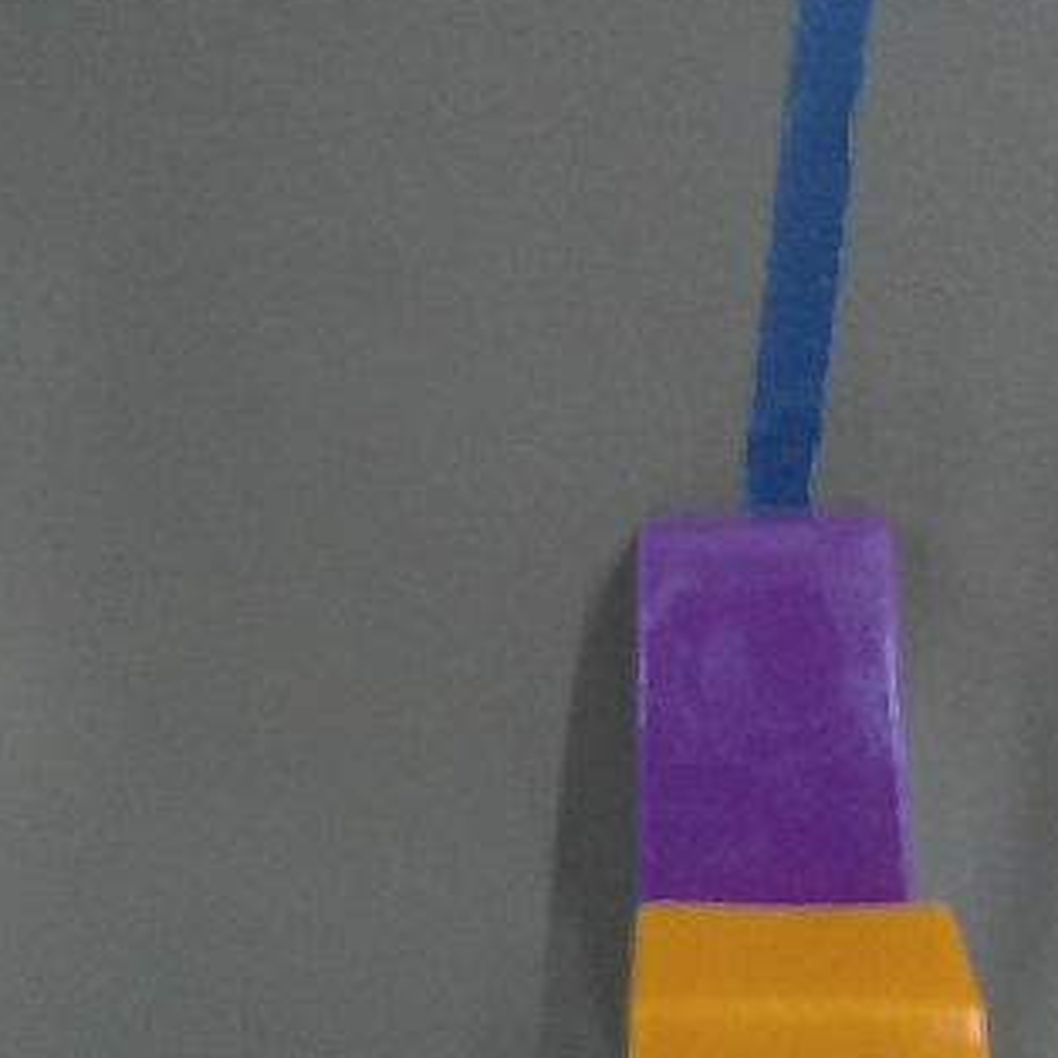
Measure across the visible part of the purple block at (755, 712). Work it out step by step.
True size ≈ 3.0 cm
Edges: (637, 714), (901, 710)
Size in pixels = √((901 − 637)² + (714 − 710)²) = 264 px
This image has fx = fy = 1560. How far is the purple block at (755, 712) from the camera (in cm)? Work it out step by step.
Depth = focal length × true size / size in pixels = 1560 × 3.0 / 264 = 17.7 cm
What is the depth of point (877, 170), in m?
0.204
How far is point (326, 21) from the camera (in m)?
0.208
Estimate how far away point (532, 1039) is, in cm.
21.2
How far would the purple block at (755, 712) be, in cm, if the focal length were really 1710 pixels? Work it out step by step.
Depth = focal length × true size / size in pixels = 1710 × 3.0 / 264 = 19.4 cm
